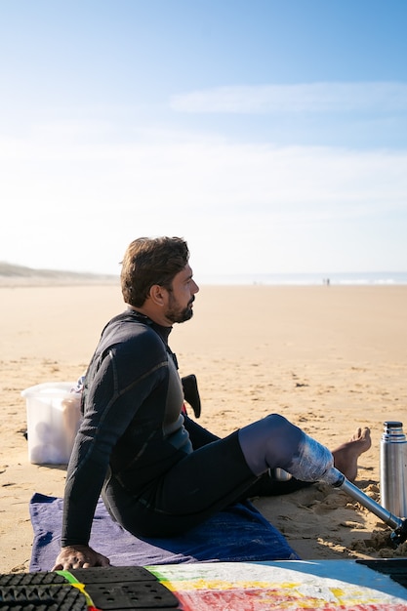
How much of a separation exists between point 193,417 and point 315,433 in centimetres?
127

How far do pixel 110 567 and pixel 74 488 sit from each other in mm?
429

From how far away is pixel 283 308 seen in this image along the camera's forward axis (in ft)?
85.1

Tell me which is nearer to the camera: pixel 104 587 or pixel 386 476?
pixel 104 587

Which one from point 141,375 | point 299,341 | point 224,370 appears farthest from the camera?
point 299,341

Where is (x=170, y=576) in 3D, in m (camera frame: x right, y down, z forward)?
(-0.11, 0.93, 2.67)

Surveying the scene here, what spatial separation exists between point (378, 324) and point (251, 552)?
50.0 ft

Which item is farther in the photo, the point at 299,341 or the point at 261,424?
the point at 299,341

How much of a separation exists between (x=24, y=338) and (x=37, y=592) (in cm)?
1357

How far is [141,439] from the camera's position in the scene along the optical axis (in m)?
3.37

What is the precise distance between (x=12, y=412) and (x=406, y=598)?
18.6ft

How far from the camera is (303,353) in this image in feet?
41.8

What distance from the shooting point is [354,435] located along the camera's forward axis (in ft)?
16.7

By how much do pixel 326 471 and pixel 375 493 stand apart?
5.56ft

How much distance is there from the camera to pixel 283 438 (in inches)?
126

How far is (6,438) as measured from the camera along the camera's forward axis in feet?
21.1

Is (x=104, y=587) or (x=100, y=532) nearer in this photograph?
(x=104, y=587)

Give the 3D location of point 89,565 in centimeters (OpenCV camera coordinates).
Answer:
(-43, 99, 295)

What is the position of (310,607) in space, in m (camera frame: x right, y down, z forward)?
(0.34, 0.95, 2.44)

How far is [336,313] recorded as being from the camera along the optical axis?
2259cm

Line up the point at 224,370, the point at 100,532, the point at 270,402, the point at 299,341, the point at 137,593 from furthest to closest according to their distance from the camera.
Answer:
1. the point at 299,341
2. the point at 224,370
3. the point at 270,402
4. the point at 100,532
5. the point at 137,593

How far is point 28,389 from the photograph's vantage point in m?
5.50

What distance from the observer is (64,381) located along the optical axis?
31.4 ft
